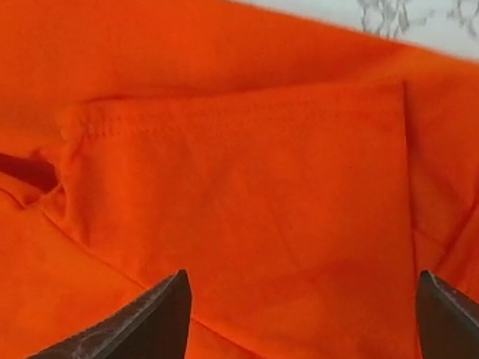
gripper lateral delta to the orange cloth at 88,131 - Left 9.3cm
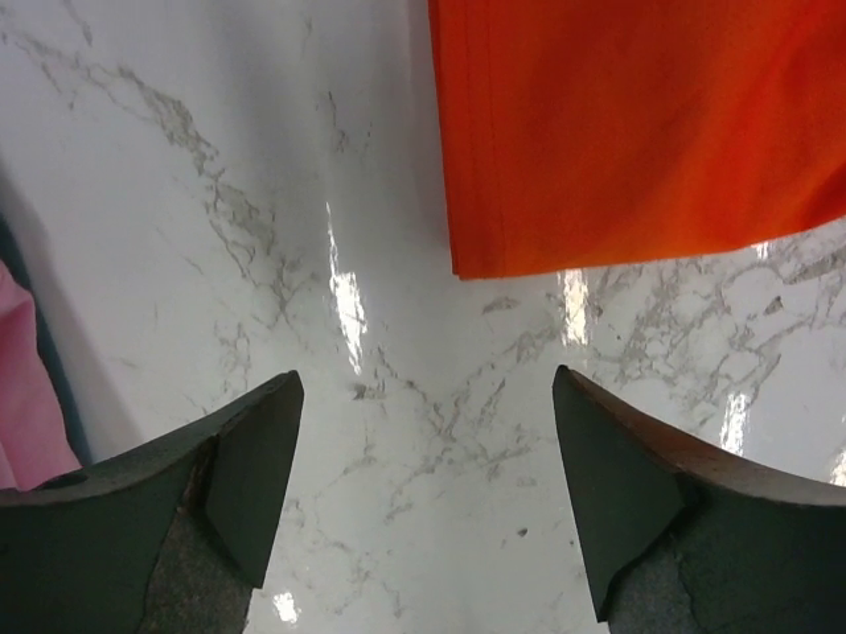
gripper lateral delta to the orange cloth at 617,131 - Right 5.4cm
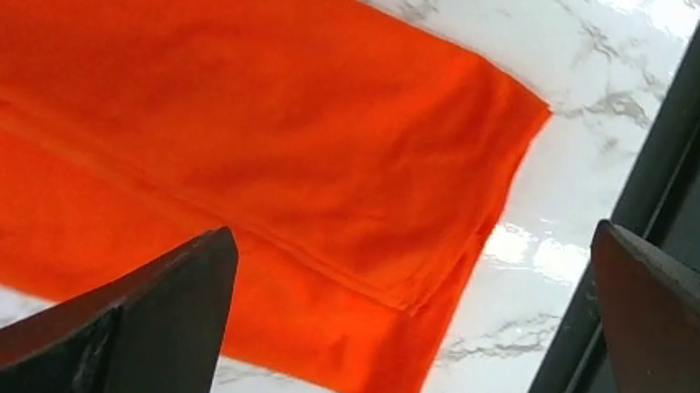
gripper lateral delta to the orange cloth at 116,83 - Left 14.2cm
